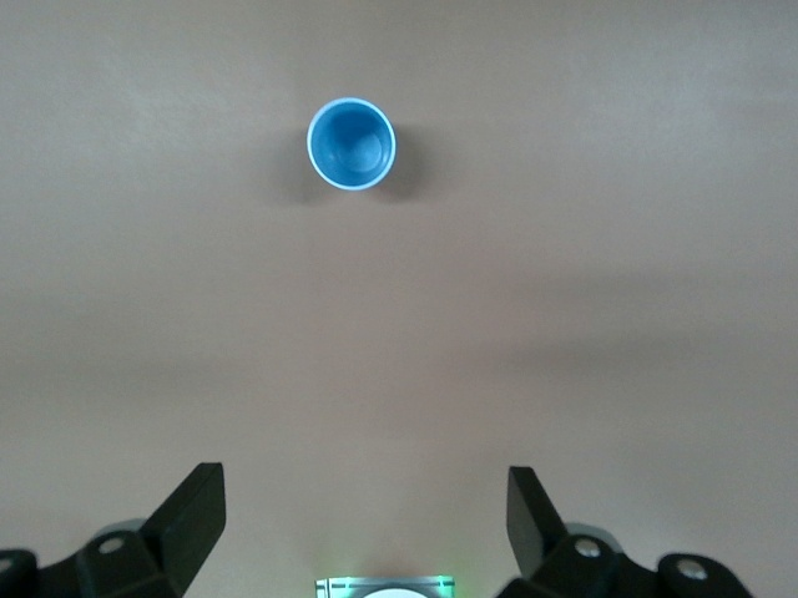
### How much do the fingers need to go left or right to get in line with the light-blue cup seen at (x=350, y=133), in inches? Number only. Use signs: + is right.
-1.6

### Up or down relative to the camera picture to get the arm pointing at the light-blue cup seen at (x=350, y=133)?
up

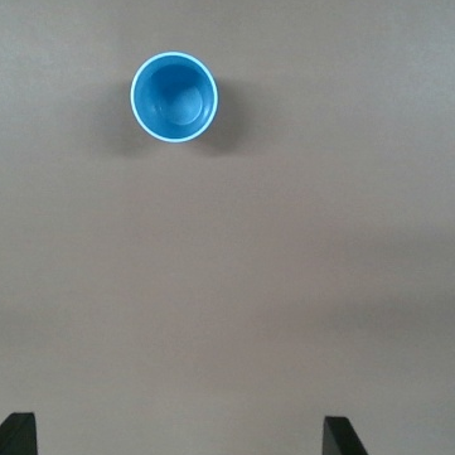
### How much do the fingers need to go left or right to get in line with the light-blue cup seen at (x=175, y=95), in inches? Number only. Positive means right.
-1.2

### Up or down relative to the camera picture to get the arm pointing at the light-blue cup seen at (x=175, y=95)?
up

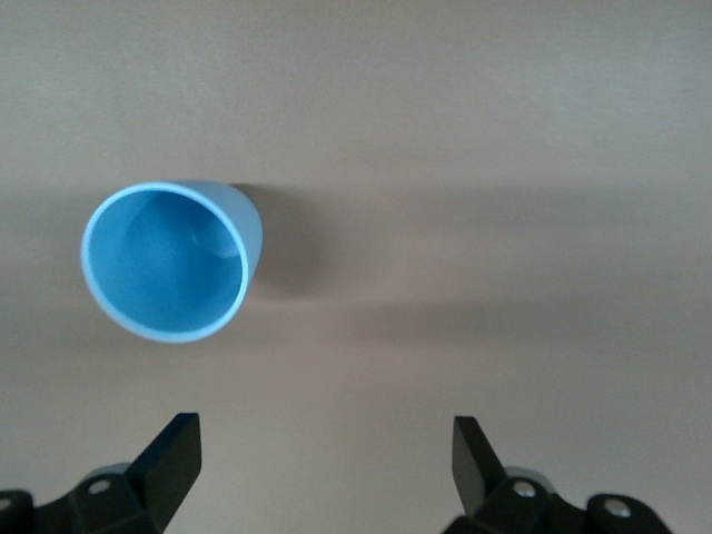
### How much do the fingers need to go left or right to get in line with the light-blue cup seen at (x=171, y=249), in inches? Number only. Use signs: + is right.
-4.3

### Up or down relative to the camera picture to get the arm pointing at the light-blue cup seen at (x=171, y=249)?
up

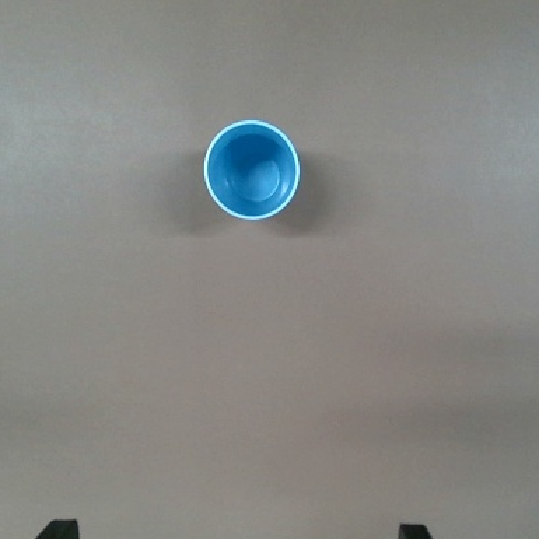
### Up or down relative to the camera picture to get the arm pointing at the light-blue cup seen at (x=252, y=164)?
up

